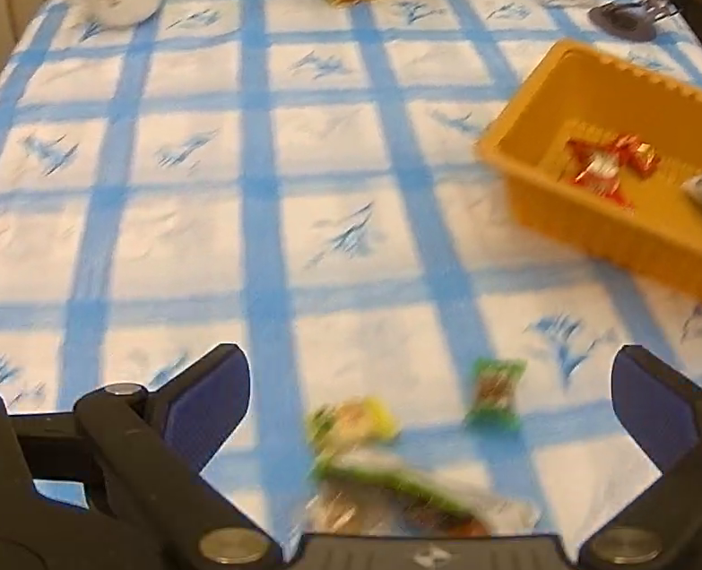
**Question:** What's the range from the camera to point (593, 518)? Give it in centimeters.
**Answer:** About 32.7 cm.

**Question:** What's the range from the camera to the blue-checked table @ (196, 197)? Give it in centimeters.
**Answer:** About 47.7 cm.

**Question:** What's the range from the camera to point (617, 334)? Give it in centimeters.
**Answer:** About 40.8 cm.

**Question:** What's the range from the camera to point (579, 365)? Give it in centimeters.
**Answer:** About 39.3 cm.

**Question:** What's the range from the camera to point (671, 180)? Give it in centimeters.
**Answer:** About 51.4 cm.

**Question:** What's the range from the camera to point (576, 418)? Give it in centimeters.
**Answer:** About 36.8 cm.

